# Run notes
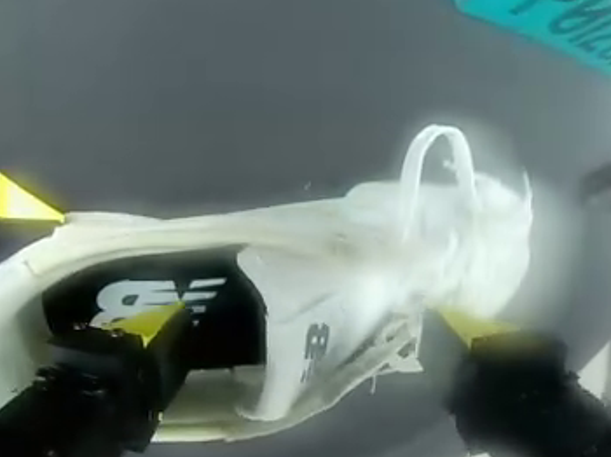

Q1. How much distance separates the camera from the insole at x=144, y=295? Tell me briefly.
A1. About 14.4 centimetres.

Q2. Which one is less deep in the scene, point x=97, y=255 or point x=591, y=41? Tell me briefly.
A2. Point x=97, y=255 sits closer.

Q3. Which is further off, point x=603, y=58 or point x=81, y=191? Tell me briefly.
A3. The farther one is point x=603, y=58.

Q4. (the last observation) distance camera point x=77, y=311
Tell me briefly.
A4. About 13.2 centimetres.

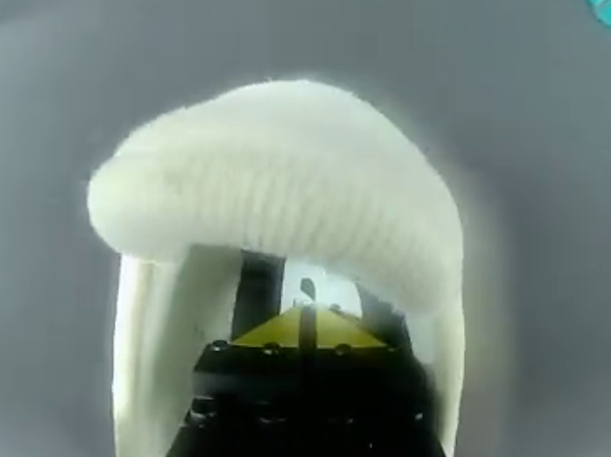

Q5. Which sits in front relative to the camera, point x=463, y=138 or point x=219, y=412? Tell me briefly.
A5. It's point x=219, y=412.

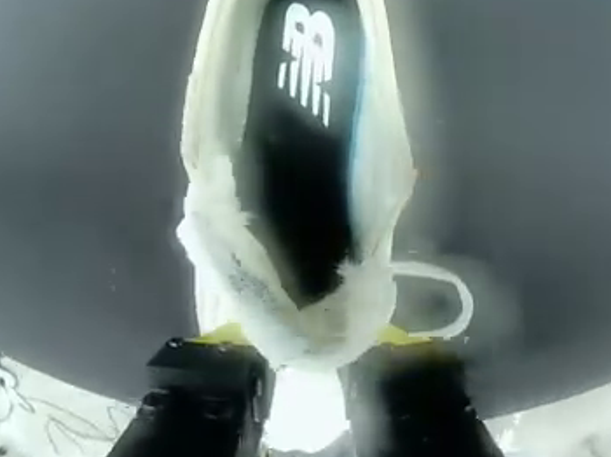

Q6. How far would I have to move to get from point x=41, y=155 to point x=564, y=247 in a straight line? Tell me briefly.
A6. 39.0 centimetres or so.

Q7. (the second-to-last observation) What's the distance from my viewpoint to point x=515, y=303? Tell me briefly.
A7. It's 14.8 centimetres away.

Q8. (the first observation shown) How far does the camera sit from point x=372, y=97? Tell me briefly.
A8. Approximately 22.9 centimetres.

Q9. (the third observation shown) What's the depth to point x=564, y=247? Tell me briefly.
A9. Around 21.9 centimetres.

